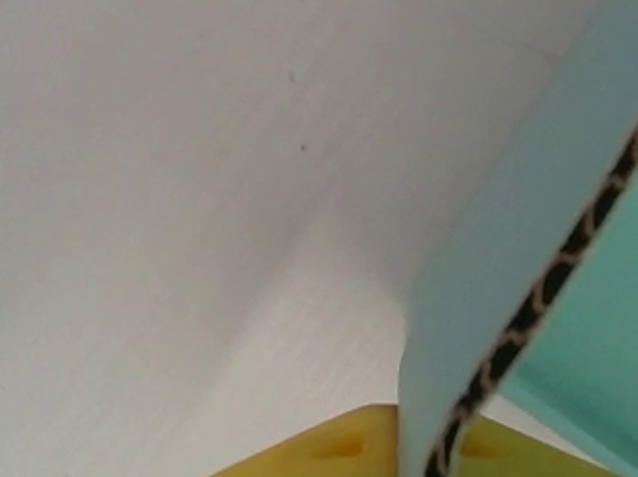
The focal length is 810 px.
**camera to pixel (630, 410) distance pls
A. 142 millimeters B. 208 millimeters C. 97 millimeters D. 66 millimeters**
B

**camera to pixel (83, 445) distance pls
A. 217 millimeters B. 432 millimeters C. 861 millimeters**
A

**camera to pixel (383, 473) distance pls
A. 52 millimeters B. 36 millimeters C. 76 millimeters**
C

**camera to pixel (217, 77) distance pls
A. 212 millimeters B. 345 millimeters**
A

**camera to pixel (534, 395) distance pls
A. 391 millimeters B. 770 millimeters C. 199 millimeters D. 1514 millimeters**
C

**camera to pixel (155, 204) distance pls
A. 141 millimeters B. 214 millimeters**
B

